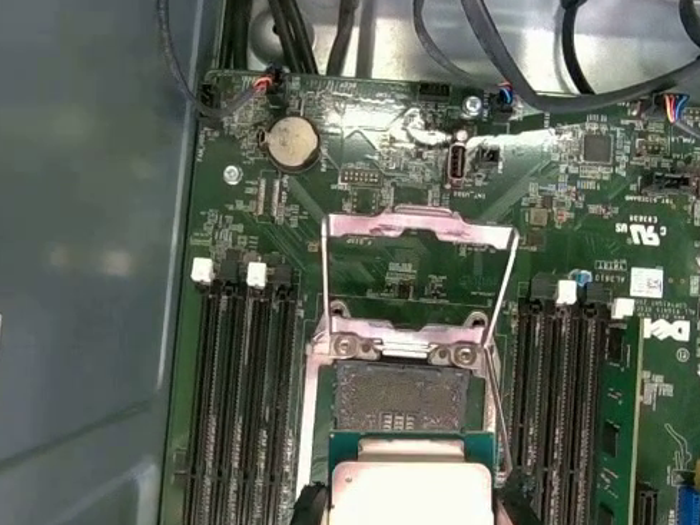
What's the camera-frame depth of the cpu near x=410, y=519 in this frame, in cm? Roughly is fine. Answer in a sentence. Seen from the camera, the cpu near x=410, y=519 lies at a depth of 15 centimeters.
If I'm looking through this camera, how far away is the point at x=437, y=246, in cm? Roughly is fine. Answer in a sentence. In camera coordinates, the point at x=437, y=246 has a depth of 23 centimeters.
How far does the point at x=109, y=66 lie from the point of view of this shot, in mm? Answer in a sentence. The point at x=109, y=66 lies at roughly 164 millimeters from the camera.
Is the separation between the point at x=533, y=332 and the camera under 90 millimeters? no
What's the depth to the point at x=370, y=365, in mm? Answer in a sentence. From the lens, the point at x=370, y=365 is about 221 millimeters away.
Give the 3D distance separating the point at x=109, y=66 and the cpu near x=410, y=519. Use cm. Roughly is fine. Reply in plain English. Straight-line distance, the point at x=109, y=66 to the cpu near x=410, y=519: 15 centimeters.
